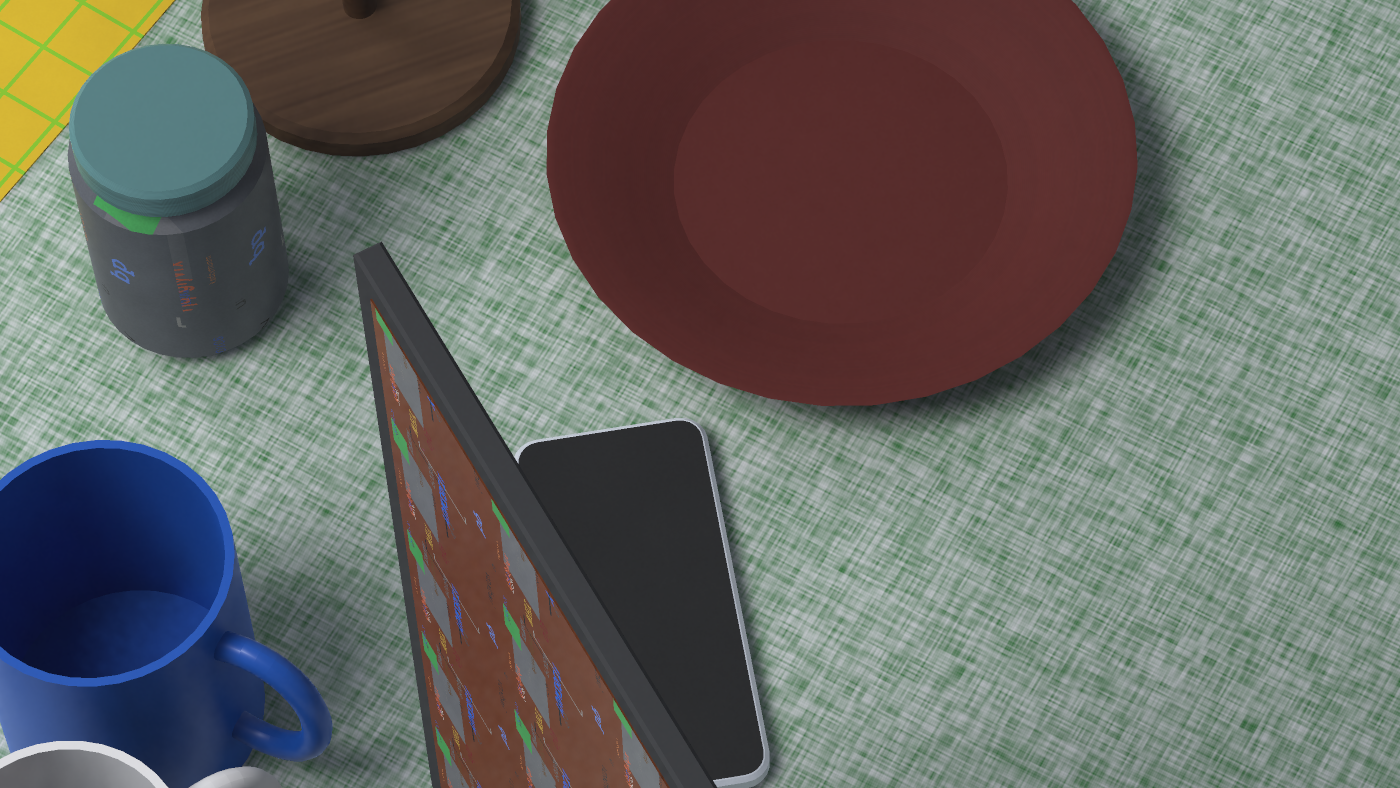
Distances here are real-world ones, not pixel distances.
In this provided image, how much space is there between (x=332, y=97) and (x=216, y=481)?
0.504ft

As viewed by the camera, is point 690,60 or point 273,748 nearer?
point 273,748

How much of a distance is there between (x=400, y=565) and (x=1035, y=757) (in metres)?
0.338

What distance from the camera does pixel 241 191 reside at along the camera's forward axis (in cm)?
159.6

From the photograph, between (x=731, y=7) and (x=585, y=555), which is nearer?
(x=585, y=555)

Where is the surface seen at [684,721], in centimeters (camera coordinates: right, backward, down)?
(-0.5, -158.8, 10.9)

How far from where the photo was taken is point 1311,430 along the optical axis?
1648mm

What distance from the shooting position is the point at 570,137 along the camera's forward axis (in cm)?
168.6

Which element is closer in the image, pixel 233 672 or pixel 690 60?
pixel 233 672

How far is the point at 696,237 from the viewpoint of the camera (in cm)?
168.6

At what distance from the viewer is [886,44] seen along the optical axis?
5.658 ft

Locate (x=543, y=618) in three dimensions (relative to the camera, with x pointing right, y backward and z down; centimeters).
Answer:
(-3.8, -116.2, 5.5)

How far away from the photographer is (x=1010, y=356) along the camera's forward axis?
1636 millimetres

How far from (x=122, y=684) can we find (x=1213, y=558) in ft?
1.255

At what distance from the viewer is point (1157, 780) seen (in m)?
1.584

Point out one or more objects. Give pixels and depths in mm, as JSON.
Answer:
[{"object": "jar", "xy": [177, 200], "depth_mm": 1578}, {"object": "mug", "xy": [125, 601], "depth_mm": 1617}]

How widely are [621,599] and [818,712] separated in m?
0.077

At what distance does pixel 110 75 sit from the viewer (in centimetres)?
159.8
